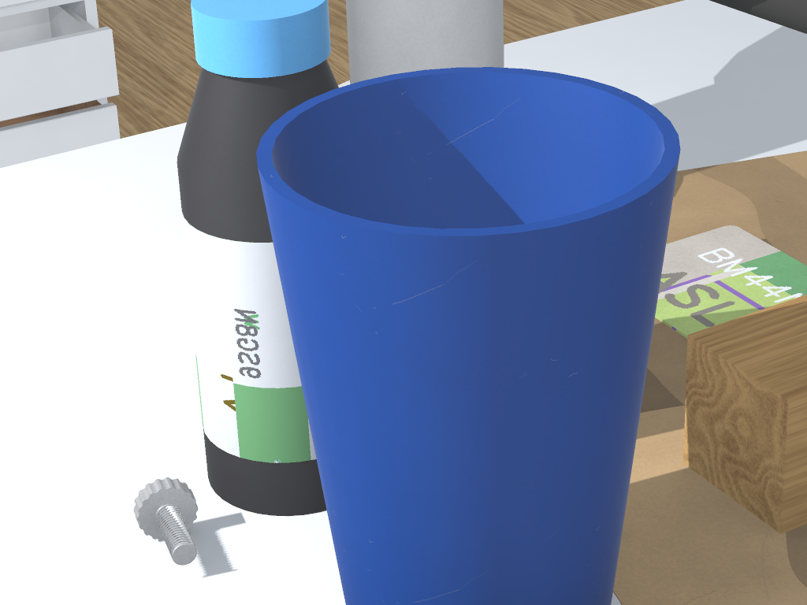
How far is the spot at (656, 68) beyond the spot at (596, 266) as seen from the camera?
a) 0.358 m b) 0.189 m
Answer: a) 0.358 m
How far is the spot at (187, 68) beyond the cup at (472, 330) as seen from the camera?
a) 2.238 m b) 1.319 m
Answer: a) 2.238 m
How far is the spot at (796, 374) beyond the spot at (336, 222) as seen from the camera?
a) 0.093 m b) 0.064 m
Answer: a) 0.093 m
